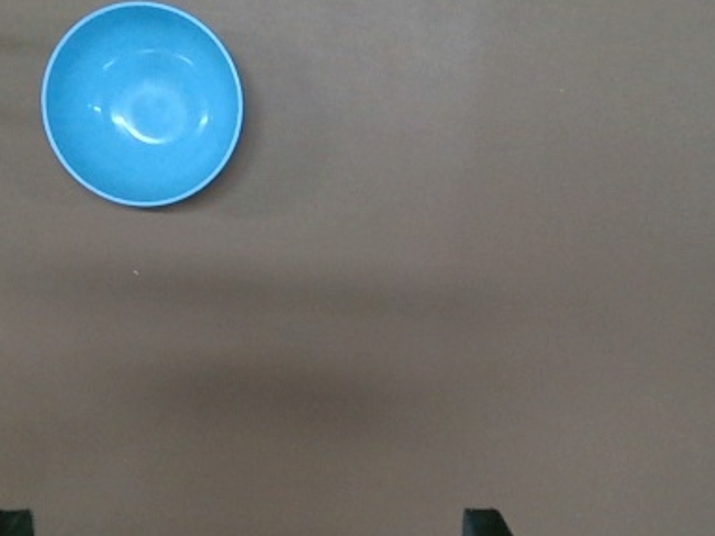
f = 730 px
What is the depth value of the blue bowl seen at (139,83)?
51.6 centimetres
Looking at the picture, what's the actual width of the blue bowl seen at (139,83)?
13.4 centimetres
